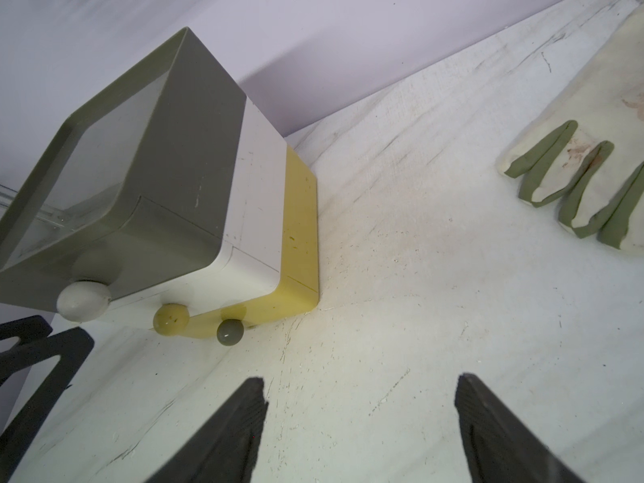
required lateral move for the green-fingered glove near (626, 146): right
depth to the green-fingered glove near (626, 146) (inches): 10
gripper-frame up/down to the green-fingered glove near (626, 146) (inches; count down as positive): -2
